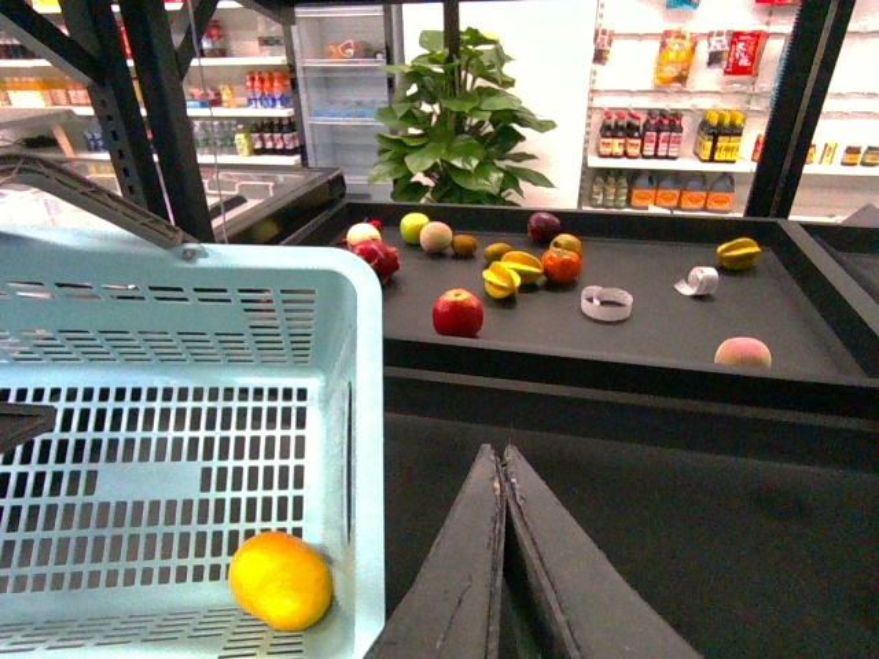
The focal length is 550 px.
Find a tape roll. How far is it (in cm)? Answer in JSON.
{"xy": [604, 304], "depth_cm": 113.9}
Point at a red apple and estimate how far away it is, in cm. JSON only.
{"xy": [456, 313], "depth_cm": 103.1}
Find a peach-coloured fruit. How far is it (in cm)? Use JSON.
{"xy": [742, 352], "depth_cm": 88.4}
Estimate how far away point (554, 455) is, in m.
0.744
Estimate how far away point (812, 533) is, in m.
0.628
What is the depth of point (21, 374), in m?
0.492
